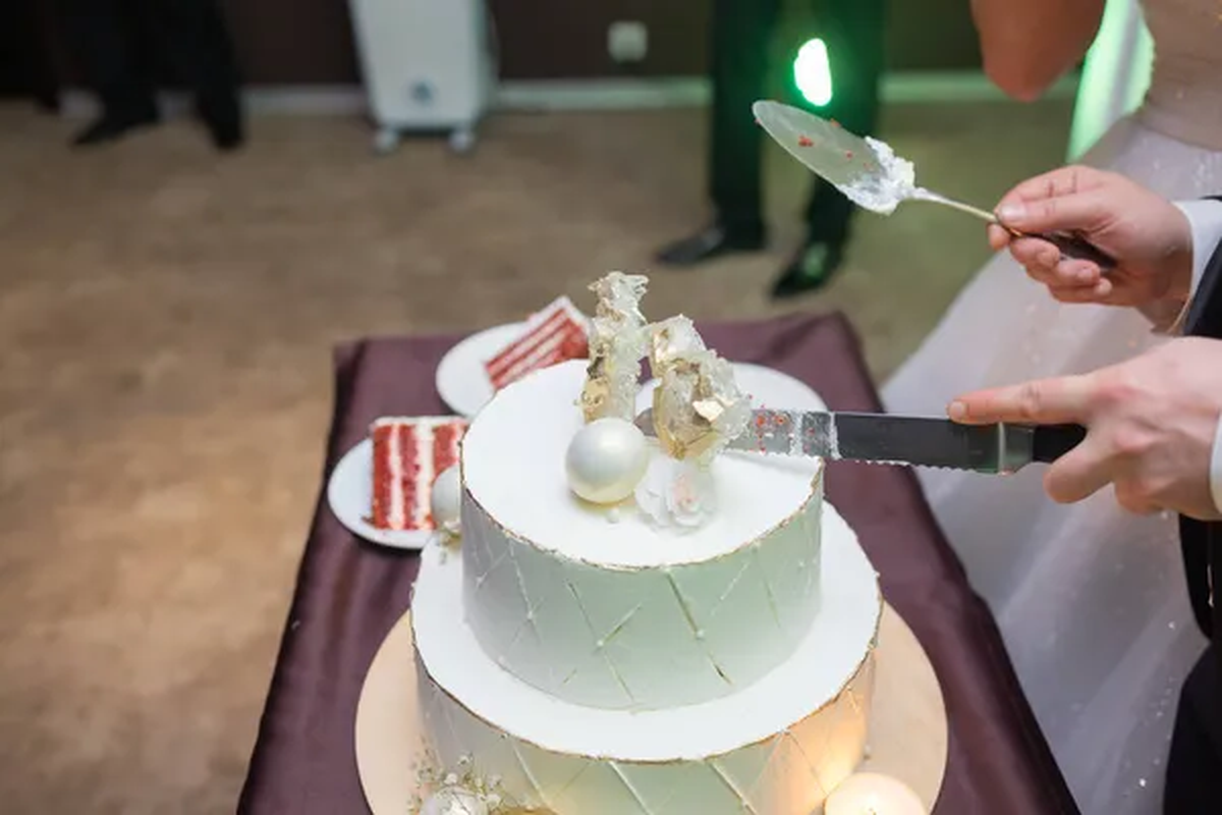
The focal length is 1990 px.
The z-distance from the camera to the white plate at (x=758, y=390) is 140 centimetres.
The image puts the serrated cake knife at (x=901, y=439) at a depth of 118 centimetres.
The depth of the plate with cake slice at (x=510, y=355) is 153 centimetres.
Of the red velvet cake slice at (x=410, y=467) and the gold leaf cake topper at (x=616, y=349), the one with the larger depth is the red velvet cake slice.
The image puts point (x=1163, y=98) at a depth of 151 centimetres.
